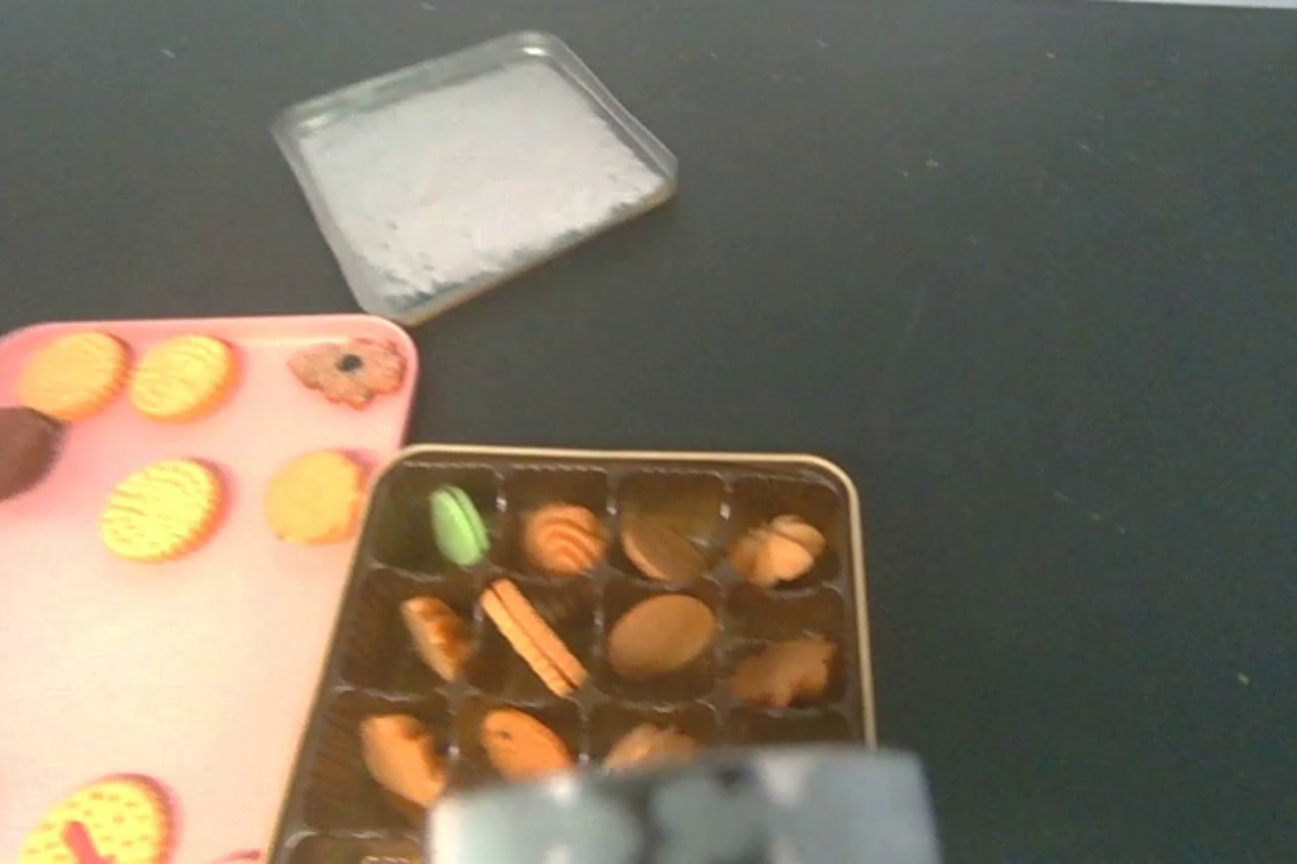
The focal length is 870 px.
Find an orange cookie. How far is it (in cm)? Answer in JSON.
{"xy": [74, 370], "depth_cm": 40.6}
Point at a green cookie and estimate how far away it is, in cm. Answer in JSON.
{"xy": [455, 523], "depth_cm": 31.9}
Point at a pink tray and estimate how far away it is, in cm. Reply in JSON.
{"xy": [56, 659], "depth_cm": 33.6}
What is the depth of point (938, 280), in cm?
44.0
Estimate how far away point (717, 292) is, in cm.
43.9
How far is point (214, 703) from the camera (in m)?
0.324
